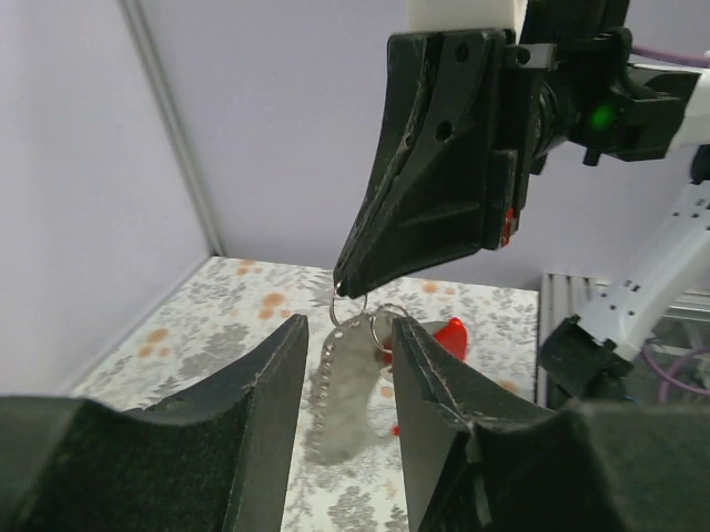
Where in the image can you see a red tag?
(450,333)

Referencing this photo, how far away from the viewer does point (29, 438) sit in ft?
0.103

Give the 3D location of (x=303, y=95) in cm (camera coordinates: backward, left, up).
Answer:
(-76.1, 9.6, 31.2)

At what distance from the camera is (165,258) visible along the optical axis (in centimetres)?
91.0

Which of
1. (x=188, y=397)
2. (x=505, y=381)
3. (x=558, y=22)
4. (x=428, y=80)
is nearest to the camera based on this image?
(x=188, y=397)

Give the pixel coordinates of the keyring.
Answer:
[348,306]

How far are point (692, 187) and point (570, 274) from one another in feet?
1.228

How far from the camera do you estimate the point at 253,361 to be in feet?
0.323

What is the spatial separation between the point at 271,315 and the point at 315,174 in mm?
286

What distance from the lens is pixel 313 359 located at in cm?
69.7

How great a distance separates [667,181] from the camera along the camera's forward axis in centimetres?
65.5

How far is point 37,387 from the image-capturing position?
679 mm

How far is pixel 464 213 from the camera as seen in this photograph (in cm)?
20.8

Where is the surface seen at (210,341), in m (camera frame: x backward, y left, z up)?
(-0.758, 0.260, -0.124)

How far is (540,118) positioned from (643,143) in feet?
0.295

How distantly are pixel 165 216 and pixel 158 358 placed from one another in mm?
314

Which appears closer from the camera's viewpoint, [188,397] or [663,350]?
[188,397]

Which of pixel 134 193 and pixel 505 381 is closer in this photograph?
pixel 505 381

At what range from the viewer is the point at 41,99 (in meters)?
0.643
